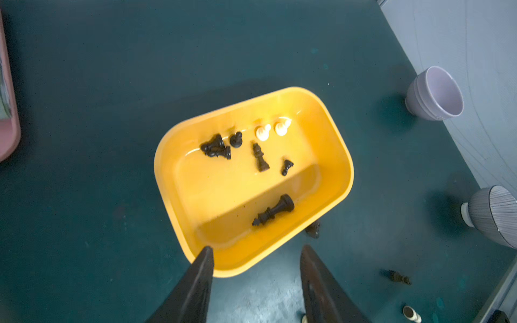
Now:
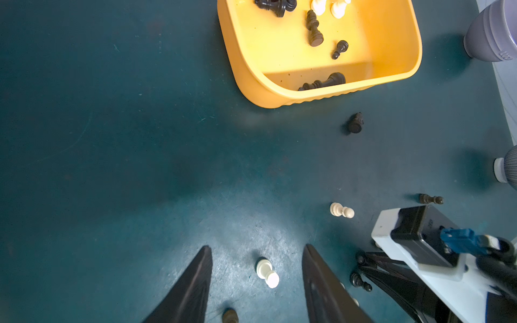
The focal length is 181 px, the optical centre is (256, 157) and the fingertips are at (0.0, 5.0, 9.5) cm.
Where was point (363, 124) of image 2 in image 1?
[319, 226]
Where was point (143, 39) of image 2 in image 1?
[110, 227]
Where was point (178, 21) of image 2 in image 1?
[139, 198]
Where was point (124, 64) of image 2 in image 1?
[95, 256]
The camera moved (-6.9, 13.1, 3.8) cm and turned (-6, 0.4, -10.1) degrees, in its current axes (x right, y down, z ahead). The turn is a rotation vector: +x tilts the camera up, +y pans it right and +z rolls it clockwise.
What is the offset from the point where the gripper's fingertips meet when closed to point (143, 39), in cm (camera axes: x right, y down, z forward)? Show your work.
Same point in image 1: (110, 227)
Lens distortion: small, but non-square pixels can throw off triangulation
Depth by eye ≈ 17.6 cm
Right of the camera ≈ -10.9 cm
Down from the camera ≈ -10.7 cm
From the fingertips = (right, down, depth) - fingertips = (-10.9, -10.7, 17.6) - (0.0, 5.0, 9.5) = (-10.9, -15.7, 8.1) cm
Between the fingers? no
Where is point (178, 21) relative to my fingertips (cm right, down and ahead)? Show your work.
Same point in image 1: (139, 198)
Lens distortion: small, but non-square pixels can throw off triangulation
Depth by eye ≈ 18.9 cm
Right of the camera ≈ -8.1 cm
Down from the camera ≈ -13.3 cm
From the fingertips = (right, down, depth) - fingertips = (-8.1, -13.3, 18.9) - (0.0, 5.0, 9.5) = (-8.1, -18.3, 9.4) cm
Between the fingers? no
